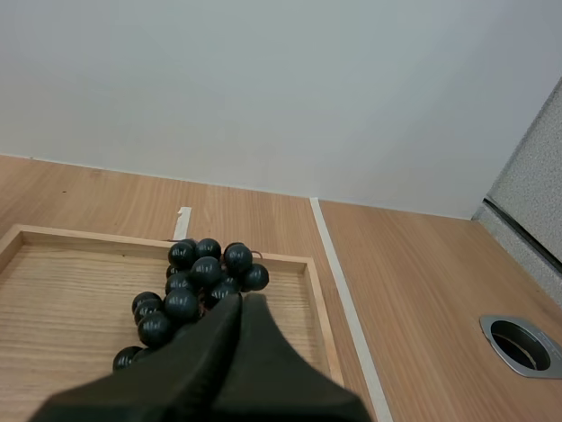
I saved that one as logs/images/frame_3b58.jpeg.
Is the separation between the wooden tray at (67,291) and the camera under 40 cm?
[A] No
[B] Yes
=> B
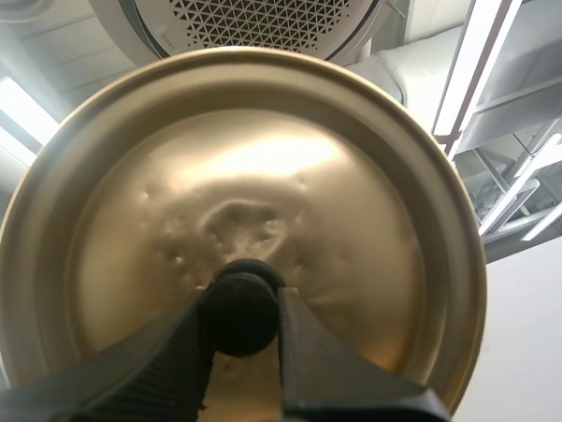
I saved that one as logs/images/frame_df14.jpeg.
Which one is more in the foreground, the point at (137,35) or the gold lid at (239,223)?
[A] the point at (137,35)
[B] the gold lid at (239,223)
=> B
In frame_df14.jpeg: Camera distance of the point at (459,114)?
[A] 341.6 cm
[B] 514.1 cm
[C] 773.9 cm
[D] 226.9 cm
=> D
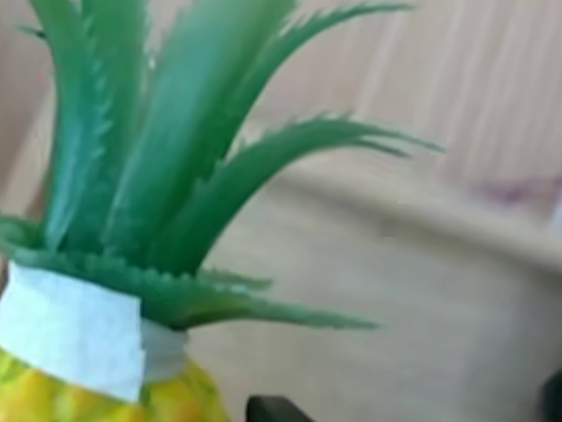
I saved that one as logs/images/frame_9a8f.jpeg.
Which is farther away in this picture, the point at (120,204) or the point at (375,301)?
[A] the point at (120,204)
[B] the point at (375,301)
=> B
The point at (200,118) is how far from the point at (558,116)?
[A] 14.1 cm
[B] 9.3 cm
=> A
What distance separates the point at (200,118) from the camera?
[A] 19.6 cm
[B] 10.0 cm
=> B
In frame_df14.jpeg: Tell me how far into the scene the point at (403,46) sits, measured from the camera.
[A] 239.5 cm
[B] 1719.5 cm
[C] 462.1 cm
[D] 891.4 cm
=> A
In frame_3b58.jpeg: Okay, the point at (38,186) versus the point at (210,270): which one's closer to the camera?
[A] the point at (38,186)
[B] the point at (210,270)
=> B
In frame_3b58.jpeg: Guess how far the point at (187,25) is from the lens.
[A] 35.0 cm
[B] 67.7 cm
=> A
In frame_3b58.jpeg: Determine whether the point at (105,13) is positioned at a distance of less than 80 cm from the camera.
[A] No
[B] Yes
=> B
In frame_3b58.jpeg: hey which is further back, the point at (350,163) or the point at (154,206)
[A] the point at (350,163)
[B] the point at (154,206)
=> A
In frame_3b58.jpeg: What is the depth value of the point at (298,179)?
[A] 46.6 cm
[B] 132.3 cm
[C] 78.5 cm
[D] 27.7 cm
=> A
